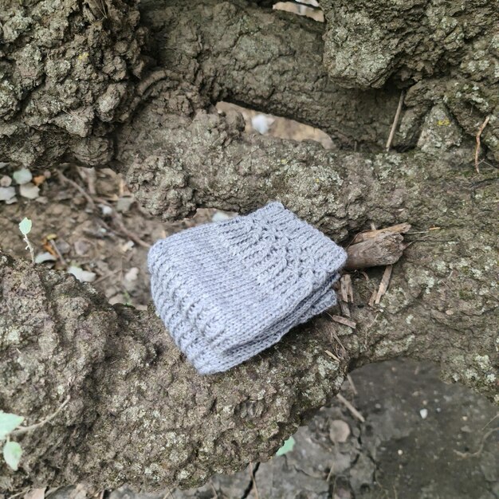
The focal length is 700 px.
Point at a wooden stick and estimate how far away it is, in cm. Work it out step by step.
Pixel: (394, 122)
Endpoints: (387, 151), (403, 91)
Apparent span = sqrt((403 - 387)**2 + (151 - 91)**2) = 62 px
Actual span ~ 4.7 cm
Depth = focal length * actual span / apparent span = 700 * 4.7 / 62 = 53.1 cm
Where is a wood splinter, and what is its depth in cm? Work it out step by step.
Pixel: (375, 251)
Endpoints: (347, 261), (402, 241)
Apparent span = sqrt((402 - 347)**2 + (261 - 241)**2) = 59 px
Actual span ~ 4.1 cm
Depth = focal length * actual span / apparent span = 700 * 4.1 / 59 = 48.6 cm
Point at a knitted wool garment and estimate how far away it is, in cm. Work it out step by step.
Pixel: (241, 283)
Endpoints: (160, 315), (339, 246)
Apparent span = sqrt((339 - 160)**2 + (315 - 246)**2) = 192 px
Actual span ~ 12.5 cm
Depth = focal length * actual span / apparent span = 700 * 12.5 / 192 = 45.6 cm
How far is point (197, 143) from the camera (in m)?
0.497
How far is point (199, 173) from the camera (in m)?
0.498
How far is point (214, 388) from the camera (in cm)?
45.2
